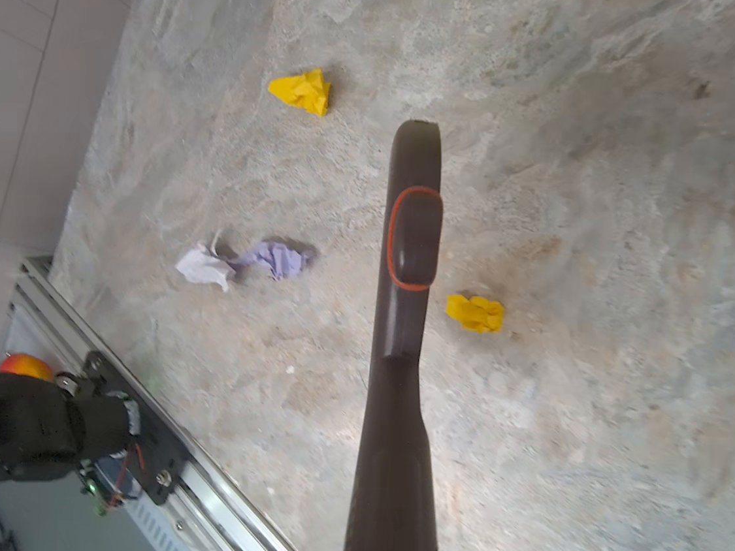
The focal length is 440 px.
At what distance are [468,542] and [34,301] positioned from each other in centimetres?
64.7

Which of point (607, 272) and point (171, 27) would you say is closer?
point (607, 272)

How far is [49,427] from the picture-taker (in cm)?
38.9

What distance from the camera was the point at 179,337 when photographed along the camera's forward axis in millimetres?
479

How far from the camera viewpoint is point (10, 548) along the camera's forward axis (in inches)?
23.18

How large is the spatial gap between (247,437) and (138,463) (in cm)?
15.3

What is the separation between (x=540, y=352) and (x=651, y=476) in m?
0.098

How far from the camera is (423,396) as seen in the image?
0.337 metres

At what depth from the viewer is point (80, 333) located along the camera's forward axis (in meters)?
0.566

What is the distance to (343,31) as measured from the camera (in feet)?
1.380

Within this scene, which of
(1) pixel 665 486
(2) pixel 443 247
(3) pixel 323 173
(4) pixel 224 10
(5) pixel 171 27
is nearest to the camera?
(1) pixel 665 486

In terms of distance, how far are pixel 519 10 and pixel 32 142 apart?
0.629m

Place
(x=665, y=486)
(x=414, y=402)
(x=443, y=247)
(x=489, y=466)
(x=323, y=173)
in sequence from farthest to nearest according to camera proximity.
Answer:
(x=323, y=173)
(x=443, y=247)
(x=489, y=466)
(x=665, y=486)
(x=414, y=402)

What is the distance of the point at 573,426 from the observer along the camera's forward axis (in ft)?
0.932

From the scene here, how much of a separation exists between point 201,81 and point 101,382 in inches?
13.33

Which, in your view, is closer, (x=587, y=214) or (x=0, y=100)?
(x=587, y=214)

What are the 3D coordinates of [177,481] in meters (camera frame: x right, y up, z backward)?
(-0.206, -0.210, -0.452)

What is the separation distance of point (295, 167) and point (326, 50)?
0.322 ft

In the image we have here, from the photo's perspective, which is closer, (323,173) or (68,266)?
(323,173)

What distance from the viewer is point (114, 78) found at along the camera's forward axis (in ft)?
1.915

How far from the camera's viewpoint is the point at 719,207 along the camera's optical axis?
268 mm

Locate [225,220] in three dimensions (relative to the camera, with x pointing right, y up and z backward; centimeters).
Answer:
(-14.6, 4.7, -46.4)

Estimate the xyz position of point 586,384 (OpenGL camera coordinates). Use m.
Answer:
(0.146, -0.070, -0.285)
